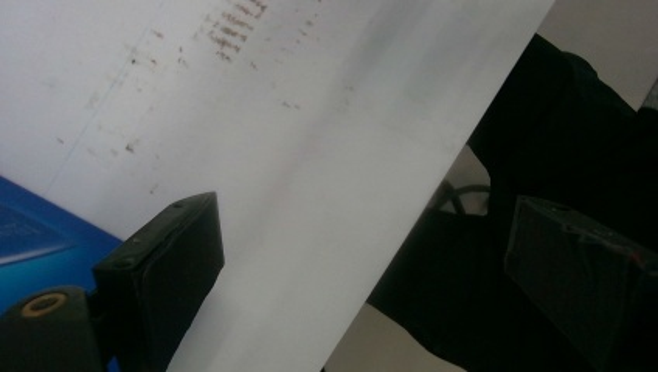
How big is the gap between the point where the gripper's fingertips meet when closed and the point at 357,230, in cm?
21.1

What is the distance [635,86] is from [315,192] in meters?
1.28

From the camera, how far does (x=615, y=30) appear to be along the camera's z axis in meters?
1.05

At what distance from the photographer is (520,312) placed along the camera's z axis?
0.41m

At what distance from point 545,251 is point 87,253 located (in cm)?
29.6

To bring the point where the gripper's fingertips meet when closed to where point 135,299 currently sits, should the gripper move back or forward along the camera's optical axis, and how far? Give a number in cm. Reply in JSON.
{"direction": "back", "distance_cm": 5.2}

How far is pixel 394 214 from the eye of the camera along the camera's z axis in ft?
1.06

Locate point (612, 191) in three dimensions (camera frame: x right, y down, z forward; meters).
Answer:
(0.299, 0.005, 0.353)

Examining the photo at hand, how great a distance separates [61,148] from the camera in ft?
0.96

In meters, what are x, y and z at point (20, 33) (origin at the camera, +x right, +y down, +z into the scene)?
(-0.262, -0.130, 0.285)

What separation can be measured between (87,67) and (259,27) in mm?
154

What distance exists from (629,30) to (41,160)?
1.49 metres

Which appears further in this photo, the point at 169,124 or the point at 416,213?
the point at 416,213

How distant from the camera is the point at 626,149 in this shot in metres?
0.37

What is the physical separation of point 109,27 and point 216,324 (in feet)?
0.93

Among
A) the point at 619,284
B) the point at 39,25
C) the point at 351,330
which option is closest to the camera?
the point at 619,284

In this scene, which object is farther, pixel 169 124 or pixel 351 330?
pixel 351 330

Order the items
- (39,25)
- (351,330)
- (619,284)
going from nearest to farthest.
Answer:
1. (619,284)
2. (39,25)
3. (351,330)

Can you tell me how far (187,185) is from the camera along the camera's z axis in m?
0.30

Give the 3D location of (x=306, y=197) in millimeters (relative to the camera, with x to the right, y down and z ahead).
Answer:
(-21, 10, 314)

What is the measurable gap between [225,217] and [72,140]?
0.488 feet

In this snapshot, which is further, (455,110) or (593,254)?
(455,110)

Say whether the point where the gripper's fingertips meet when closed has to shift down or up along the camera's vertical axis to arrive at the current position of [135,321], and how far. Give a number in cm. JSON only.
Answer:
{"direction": "down", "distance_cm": 1.8}

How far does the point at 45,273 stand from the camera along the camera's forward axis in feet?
0.69

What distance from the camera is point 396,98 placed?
12.45 inches

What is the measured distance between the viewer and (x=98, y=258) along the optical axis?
0.845 ft

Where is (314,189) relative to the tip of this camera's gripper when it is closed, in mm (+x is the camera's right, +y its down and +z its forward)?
(-24, -4, 201)
